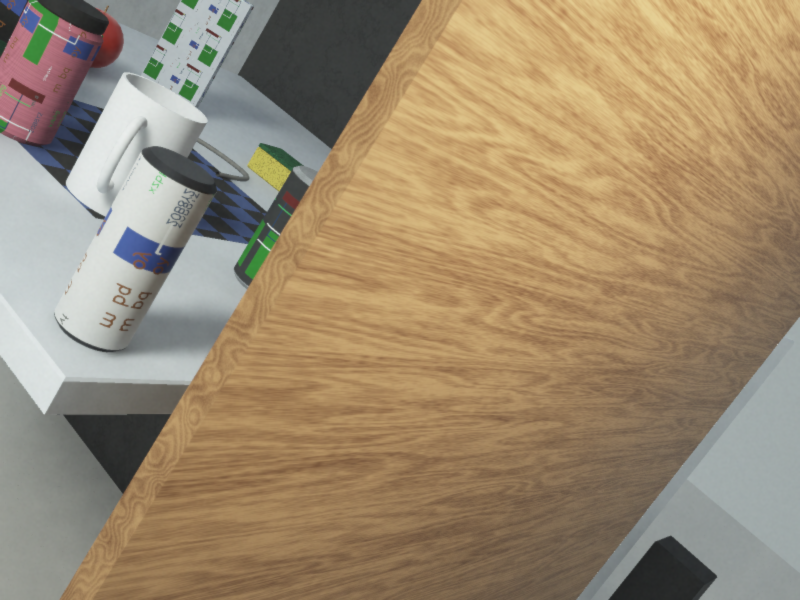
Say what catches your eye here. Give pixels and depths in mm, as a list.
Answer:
- box [196,45]: 1367 mm
- can [134,249]: 591 mm

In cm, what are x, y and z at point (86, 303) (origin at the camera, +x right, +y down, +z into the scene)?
(-20.2, 0.2, 60.2)

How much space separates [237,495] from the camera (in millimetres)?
561

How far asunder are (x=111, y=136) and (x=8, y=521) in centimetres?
124.1

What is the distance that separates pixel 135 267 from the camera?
0.595 meters

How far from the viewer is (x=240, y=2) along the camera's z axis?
4.430ft

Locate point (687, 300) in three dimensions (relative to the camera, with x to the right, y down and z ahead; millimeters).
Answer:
(292, 1, 950)

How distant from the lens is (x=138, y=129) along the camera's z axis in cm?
79.1

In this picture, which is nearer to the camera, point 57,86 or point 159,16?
point 57,86

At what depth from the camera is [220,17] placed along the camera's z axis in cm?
135.6

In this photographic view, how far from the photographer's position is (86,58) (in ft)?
2.846

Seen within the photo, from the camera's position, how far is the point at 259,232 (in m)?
0.879

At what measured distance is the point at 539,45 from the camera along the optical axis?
0.493 meters

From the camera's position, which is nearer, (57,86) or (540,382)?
(540,382)

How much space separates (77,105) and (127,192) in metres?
0.572

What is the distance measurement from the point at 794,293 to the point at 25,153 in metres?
0.976

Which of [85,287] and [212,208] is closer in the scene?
[85,287]

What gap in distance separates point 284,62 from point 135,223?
1.439 m
